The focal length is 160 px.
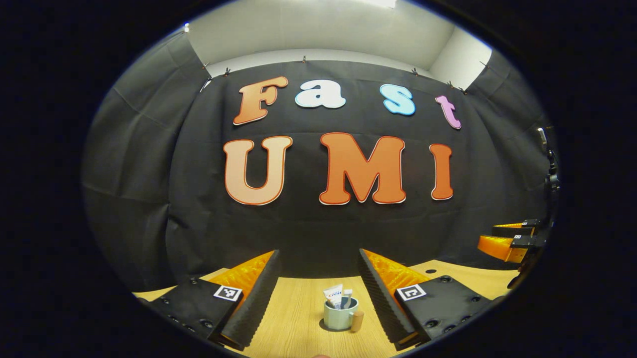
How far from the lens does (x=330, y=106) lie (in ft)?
2.198

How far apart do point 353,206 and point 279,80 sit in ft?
2.828

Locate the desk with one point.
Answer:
(293, 319)

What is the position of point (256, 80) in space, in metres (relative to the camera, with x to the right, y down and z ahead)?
(-0.383, -0.699, 0.745)

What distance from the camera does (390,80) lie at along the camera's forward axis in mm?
702

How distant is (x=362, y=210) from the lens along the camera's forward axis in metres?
0.600

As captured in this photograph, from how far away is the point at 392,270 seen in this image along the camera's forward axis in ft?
0.291

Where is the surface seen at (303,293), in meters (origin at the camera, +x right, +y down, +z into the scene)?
(-0.060, 0.506, 0.459)

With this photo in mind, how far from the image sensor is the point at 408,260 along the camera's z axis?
0.581 meters

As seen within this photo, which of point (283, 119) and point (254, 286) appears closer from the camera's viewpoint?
point (254, 286)

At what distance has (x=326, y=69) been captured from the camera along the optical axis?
732 mm

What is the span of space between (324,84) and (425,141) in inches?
24.32

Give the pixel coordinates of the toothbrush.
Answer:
[347,294]

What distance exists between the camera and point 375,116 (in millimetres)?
659

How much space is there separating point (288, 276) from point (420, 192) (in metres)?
0.733

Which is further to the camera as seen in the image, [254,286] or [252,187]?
[252,187]

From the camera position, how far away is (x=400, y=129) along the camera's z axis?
0.648 metres

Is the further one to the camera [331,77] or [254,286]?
[331,77]

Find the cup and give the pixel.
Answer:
(338,316)

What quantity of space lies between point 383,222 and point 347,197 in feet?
0.659
